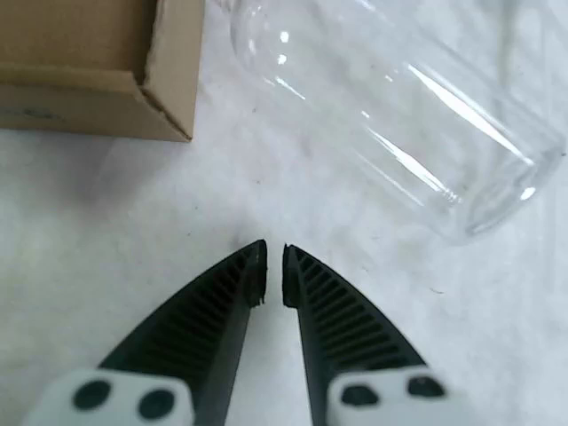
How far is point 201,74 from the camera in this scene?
0.162 m

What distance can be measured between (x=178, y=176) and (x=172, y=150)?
1.1cm

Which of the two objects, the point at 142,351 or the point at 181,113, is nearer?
the point at 142,351

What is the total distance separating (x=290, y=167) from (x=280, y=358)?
0.073 meters

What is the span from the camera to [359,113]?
6.24 inches

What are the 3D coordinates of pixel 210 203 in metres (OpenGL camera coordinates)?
(-0.027, 0.001, -0.157)

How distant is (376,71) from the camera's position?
15.8 cm

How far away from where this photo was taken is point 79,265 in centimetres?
15.3

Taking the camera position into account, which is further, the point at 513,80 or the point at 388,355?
the point at 513,80

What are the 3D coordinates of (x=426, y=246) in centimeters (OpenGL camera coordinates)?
(5.7, -1.5, -15.7)

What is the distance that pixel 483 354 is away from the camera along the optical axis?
154 millimetres

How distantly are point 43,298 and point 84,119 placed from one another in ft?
0.235

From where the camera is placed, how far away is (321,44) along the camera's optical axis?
0.158 meters

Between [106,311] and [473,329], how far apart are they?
0.139 metres

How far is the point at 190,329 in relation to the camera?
3.82 inches

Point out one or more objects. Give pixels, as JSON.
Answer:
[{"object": "clear plastic bottle", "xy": [390, 114]}]

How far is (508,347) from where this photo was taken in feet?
0.506
